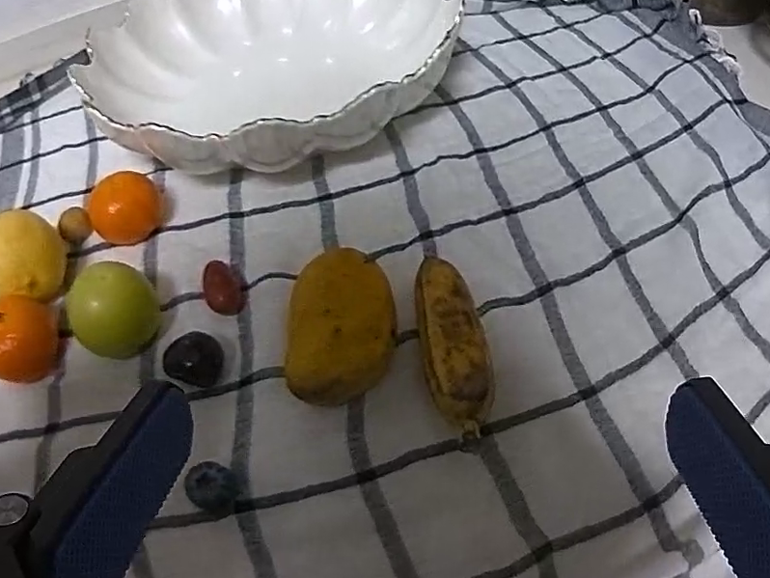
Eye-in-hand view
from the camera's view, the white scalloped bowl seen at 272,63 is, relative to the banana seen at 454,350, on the left.
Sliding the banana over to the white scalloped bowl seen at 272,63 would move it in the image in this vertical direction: up.
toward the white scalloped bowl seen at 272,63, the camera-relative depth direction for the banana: farther
